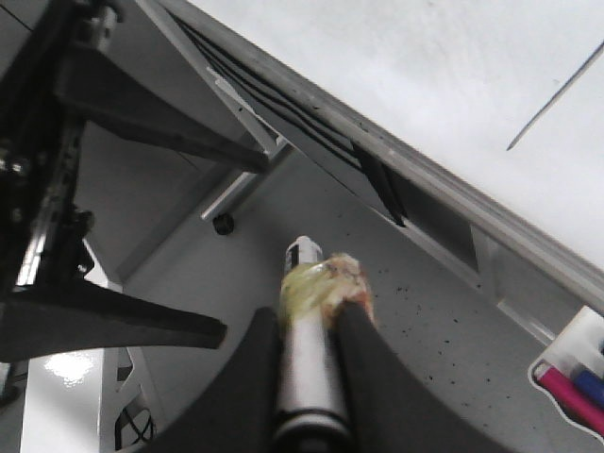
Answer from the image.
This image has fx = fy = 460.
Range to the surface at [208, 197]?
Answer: It's 1427 millimeters away.
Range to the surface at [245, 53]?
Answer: It's 386 millimeters away.
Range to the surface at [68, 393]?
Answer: It's 496 millimeters away.
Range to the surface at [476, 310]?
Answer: It's 1035 millimeters away.
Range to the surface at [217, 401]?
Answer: It's 74 millimeters away.
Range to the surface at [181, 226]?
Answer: It's 1456 millimeters away.
